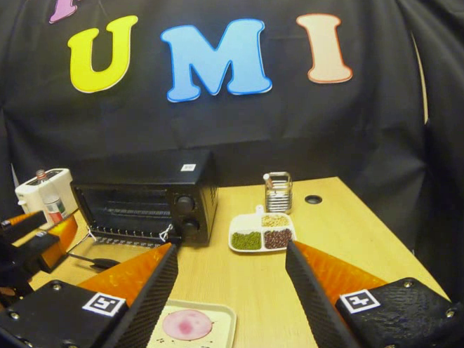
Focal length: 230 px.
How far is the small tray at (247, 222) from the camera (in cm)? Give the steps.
Actual size ≈ 15.7 cm
Opposite edges: (228, 231), (294, 226)
Apparent size = √((294 - 228)² + (231 - 226)²) = 66 px
Distance = focal length × actual size / apparent size = 230 × 15.7 / 66 = 54.7 cm
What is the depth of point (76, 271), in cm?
36.3
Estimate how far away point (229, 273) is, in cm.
38.5
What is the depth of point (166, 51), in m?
0.653
